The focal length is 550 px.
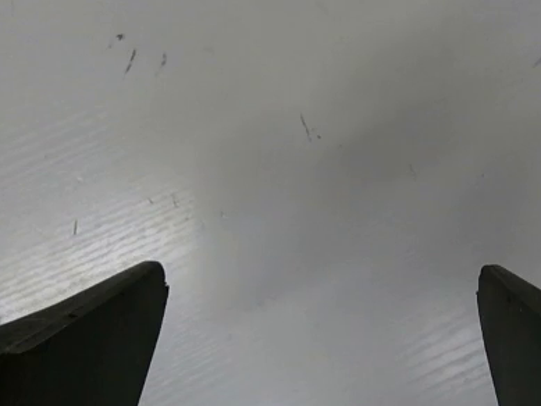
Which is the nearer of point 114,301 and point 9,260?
point 114,301

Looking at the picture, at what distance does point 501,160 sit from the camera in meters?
0.26

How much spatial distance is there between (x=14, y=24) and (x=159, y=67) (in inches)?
2.55

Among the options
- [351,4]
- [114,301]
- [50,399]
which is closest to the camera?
[50,399]

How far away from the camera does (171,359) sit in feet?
0.88

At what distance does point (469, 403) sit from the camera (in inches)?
10.59

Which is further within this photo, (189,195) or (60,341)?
(189,195)

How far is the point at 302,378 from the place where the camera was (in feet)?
0.88

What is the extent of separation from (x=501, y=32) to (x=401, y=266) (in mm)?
126

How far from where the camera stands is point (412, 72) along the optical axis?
25.9 centimetres

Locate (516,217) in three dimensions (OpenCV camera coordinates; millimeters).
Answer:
(124, 7, 263)

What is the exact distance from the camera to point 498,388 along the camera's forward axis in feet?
0.41

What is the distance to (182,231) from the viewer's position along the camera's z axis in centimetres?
26.3

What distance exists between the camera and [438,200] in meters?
0.26

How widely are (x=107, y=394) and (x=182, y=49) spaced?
17.8 centimetres

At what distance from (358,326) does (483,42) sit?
15.3cm

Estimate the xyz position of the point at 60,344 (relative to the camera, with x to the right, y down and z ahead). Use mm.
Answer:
(-36, 25, 100)

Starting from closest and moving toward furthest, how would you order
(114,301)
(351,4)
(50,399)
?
(50,399) → (114,301) → (351,4)

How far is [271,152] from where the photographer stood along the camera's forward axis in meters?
0.26

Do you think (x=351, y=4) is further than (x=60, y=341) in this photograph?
Yes

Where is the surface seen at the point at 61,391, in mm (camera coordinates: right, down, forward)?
(-37, 33, 101)
